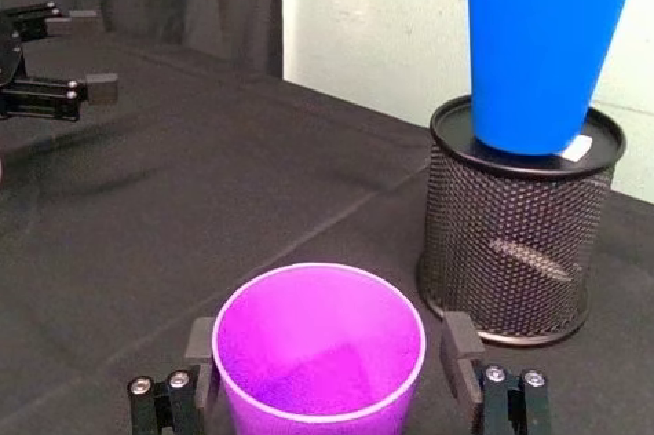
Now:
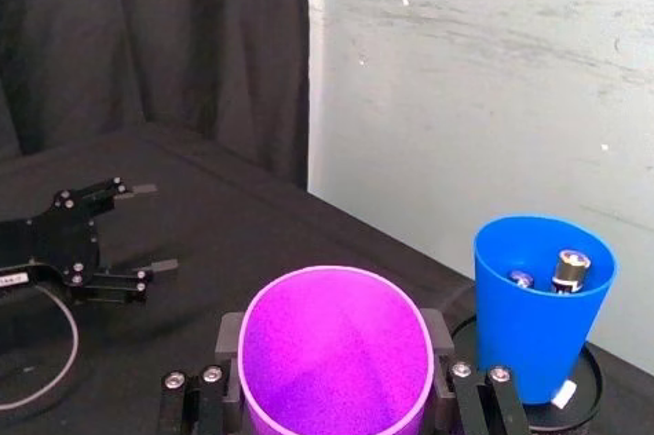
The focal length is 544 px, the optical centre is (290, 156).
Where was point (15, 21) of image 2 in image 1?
out of view
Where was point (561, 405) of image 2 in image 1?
[573, 159]
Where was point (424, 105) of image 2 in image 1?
[404, 7]
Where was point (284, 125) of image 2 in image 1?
[256, 43]
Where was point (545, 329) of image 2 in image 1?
[559, 16]
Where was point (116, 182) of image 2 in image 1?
[49, 6]
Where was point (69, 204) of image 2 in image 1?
out of view
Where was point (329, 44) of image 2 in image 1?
out of view
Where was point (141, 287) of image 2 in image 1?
[71, 95]
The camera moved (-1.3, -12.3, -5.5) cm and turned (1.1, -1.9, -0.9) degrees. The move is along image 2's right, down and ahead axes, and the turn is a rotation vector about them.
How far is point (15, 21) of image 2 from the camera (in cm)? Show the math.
Same point in image 1: out of view, so can't triangulate
Depth by eye ≈ 72.7 cm
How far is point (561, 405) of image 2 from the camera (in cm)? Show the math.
Same point in image 1: (573, 159)
Lens distortion: small
Without the rotation = (573, 159) rotated by (-1.1, 1.9, 0.9) degrees = (596, 174)
Shift in y = 174 - 405 = -231 px
Pixels from centre = 174 - 156 = 18 px
Depth = (focal length · move down - pixels from centre · move ahead) / shift = (544 · (-12.3) - 18 · (-5.5)) / (-231) = (-6691.2 - (-99)) / (-231) = -6592.2 / (-231) = 28.5 cm
